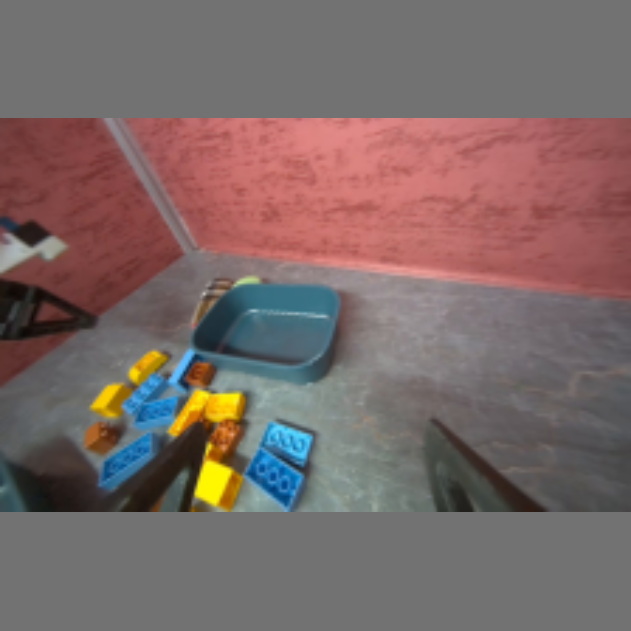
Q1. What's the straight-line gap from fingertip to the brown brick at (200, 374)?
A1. Approximately 13 inches.

